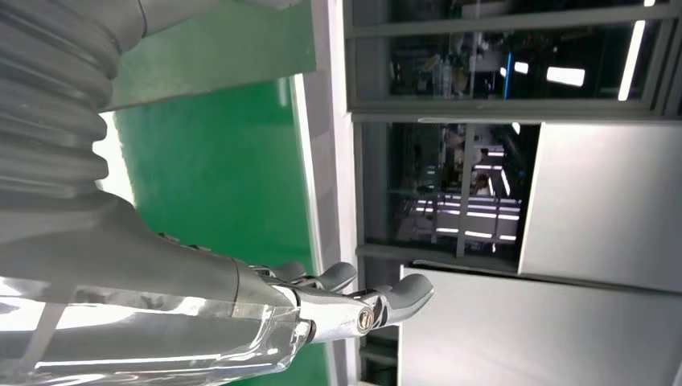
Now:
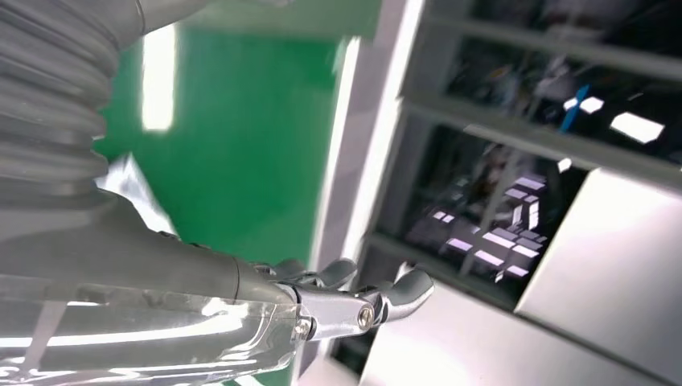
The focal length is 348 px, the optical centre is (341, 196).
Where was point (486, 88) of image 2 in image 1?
[424, 79]
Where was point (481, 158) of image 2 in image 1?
[440, 144]
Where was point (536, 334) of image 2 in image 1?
[545, 290]
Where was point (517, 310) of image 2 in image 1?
[520, 273]
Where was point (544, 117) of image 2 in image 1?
[484, 90]
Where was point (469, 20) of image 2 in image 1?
[388, 25]
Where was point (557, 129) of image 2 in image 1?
[499, 98]
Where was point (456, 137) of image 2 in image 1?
[411, 132]
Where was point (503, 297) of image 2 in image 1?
[504, 266]
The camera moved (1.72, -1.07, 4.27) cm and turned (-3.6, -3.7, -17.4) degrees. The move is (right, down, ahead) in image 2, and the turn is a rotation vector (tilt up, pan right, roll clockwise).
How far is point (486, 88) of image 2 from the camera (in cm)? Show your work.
Match in image 1: (424, 79)
Lens distortion: small
Without the rotation = (424, 79) rotated by (3.6, 3.7, 17.4) degrees = (486, 87)
Disparity in y = 87 - 88 = -1 px, too small to triangulate
Depth: about 243.4 cm
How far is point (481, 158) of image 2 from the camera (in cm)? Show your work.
Match in image 1: (440, 144)
Lens distortion: small
Without the rotation = (440, 144) rotated by (3.6, 3.7, 17.4) degrees = (480, 157)
Disparity in x = 480 - 481 = -1 px, too small to triangulate
Depth: about 259.3 cm
